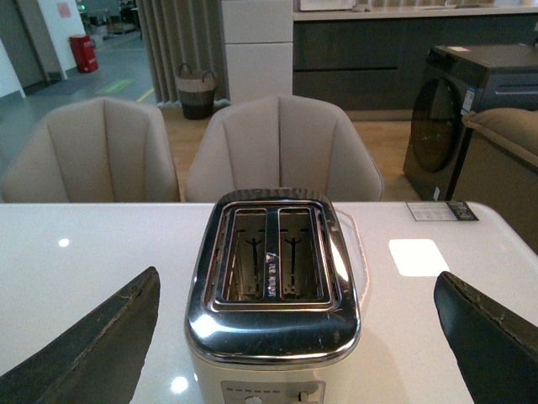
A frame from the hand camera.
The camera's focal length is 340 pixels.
Question: How far are the fingers' ends from the toaster seen at x=274, y=321? Reply in plain English.
Answer: The toaster seen at x=274, y=321 sits 187 millimetres from the gripper's fingertips.

